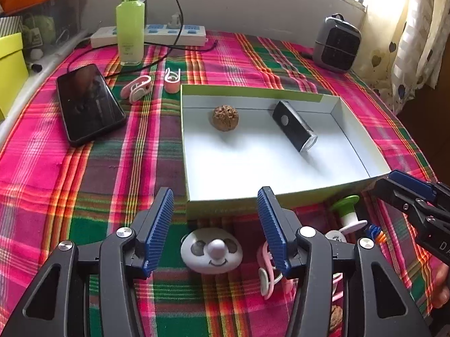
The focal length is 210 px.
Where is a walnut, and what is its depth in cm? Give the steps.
Position in the image: (226, 119)
Edges: (211, 118), (239, 118)
Apparent size = 239 - 211 = 28 px
Physical size ≈ 3.0 cm
Depth = focal length · physical size / apparent size = 210 · 3.0 / 28 = 22.5 cm
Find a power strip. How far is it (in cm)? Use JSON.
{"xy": [151, 34], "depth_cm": 37.3}
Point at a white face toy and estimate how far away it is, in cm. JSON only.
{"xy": [211, 252], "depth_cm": 12.5}
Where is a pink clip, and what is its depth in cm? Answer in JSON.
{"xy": [266, 267], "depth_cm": 12.9}
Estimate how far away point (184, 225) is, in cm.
15.8
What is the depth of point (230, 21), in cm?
55.1
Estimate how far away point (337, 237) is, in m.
0.144
